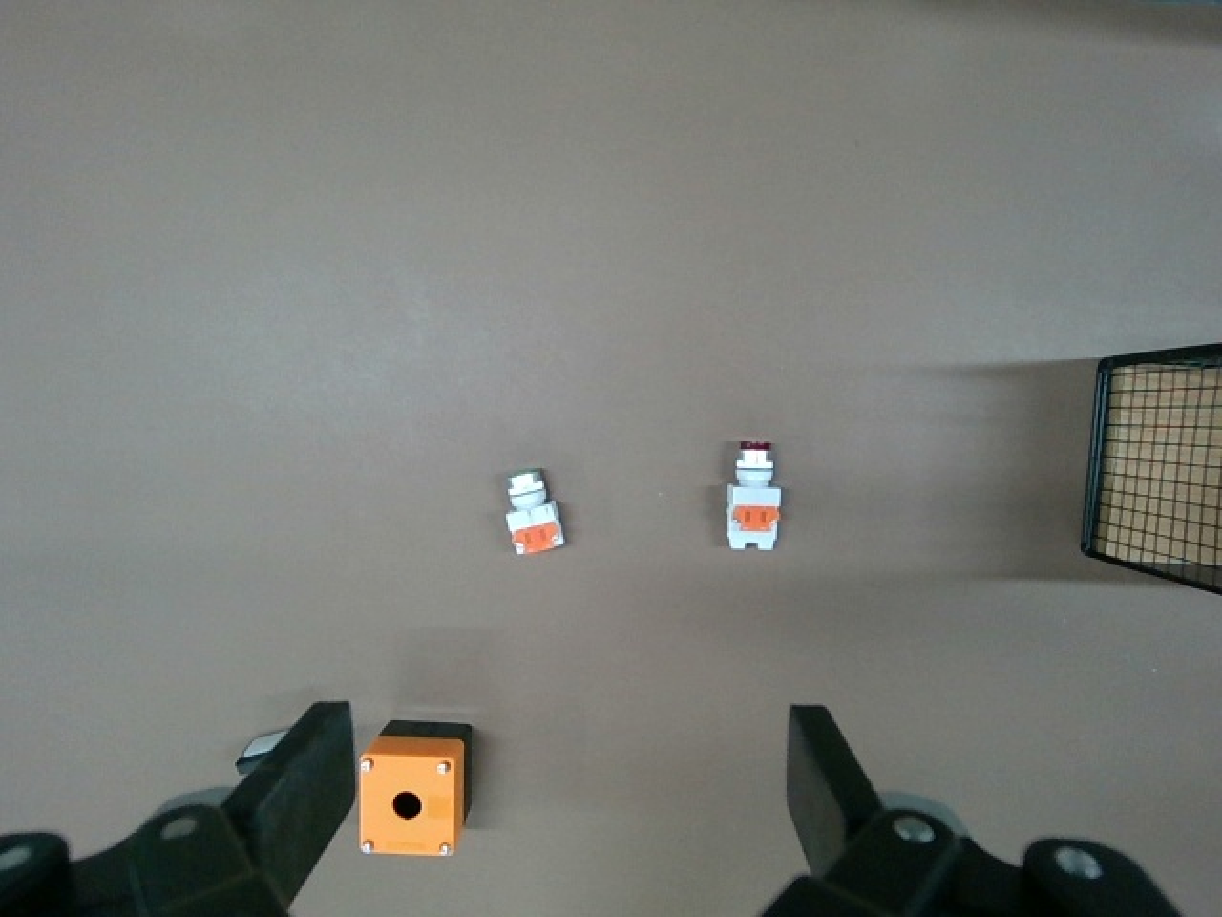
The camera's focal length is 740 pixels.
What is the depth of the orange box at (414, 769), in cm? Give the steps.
Real size ≈ 9.7 cm
Edges: (411, 855), (417, 723)
Size in pixels = sqrt((417 - 411)^2 + (855 - 723)^2) = 132 px
Depth = focal length * real size / size in pixels = 740 * 9.7 / 132 = 54.4 cm
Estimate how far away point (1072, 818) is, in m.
0.61
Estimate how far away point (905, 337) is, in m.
0.58
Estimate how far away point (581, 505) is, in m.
0.60
